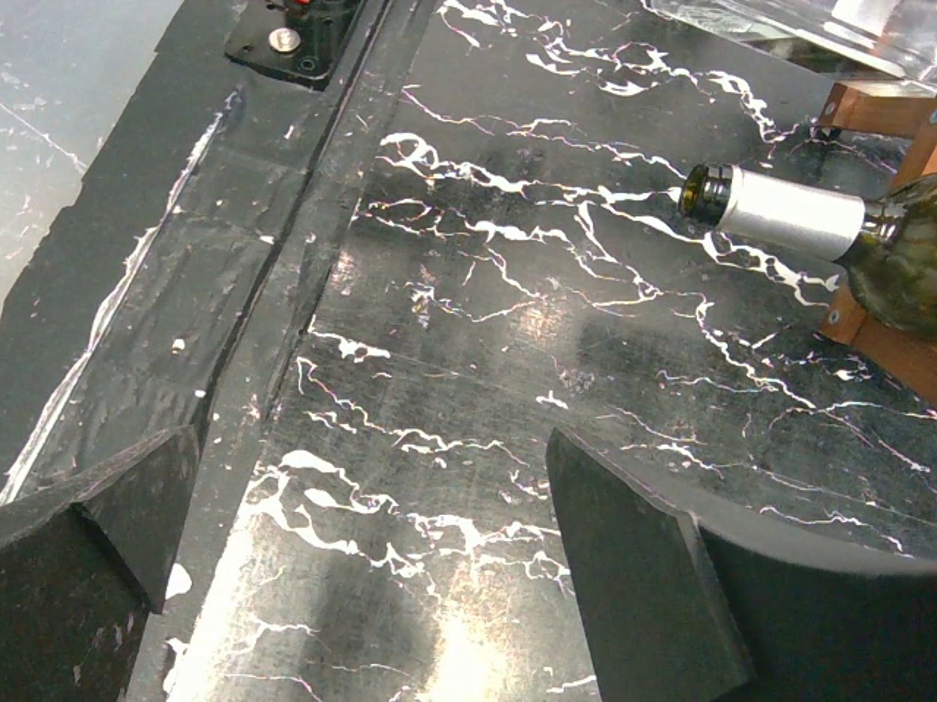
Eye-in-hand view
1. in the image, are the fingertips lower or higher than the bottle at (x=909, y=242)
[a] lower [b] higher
[a]
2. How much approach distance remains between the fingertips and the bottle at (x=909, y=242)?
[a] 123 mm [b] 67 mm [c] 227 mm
[a]
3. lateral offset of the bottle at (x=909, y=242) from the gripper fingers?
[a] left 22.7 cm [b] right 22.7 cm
[b]
